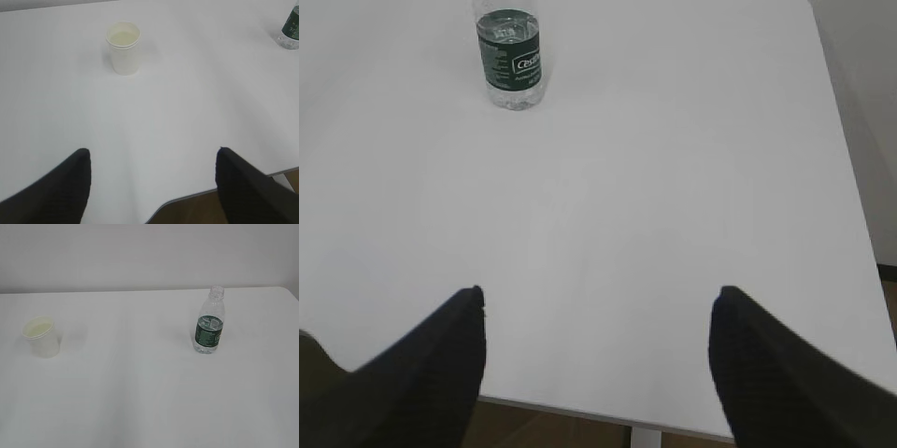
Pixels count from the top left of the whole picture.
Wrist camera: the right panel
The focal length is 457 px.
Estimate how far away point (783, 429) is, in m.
0.079
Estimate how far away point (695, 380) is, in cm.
32.5
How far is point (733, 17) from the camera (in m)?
0.622
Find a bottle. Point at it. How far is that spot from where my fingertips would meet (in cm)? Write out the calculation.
Where the fingertips would meet: at (595, 302), depth: about 12.1 cm
Bottle: at (510, 58), depth: about 43.7 cm
Forward = object depth - fingertip depth = 43.7 - 12.1 = 31.6 cm
Right of the fingertips: about -8.4 cm
Down from the fingertips: about -16.7 cm
Straight-line distance = sqrt(forward^2 + right^2 + down^2) = sqrt(31.6^2 + (-8.4)^2 + (-16.7)^2) = 36.7 cm
